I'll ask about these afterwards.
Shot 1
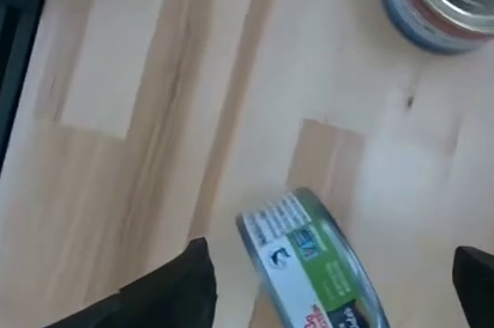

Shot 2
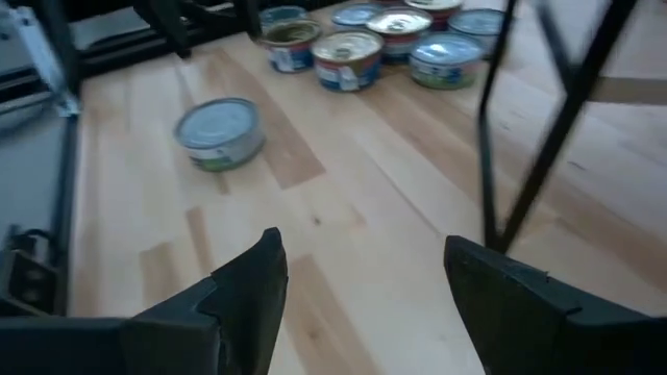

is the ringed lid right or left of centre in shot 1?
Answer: Right
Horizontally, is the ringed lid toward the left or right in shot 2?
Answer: Left
